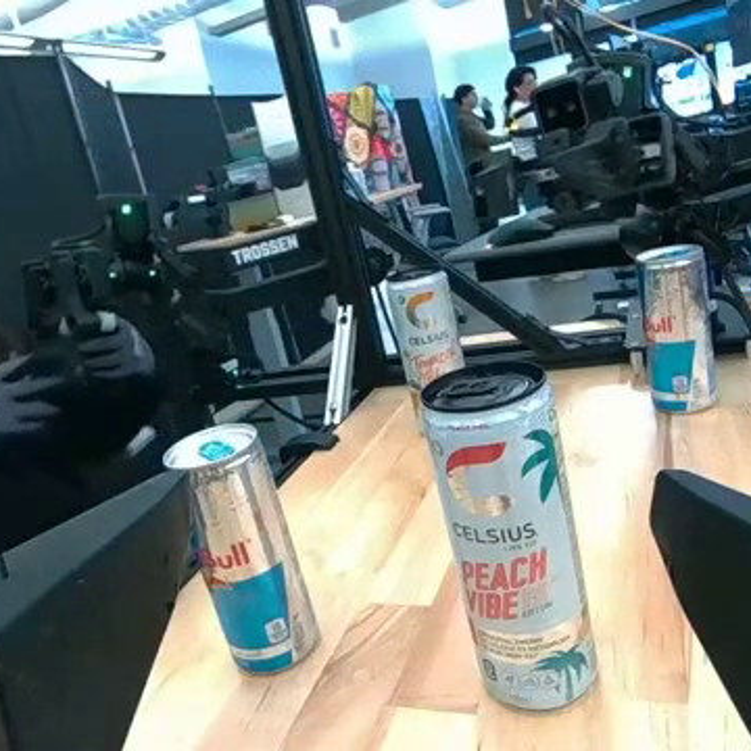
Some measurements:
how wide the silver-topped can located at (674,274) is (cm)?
5.0 cm wide.
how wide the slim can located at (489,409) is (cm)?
5.4 cm wide.
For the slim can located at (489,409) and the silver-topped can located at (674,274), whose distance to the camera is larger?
The silver-topped can is further.
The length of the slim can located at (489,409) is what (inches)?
Probably 6.4 in.
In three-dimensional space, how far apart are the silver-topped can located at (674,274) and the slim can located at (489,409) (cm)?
Around 34.8 cm.
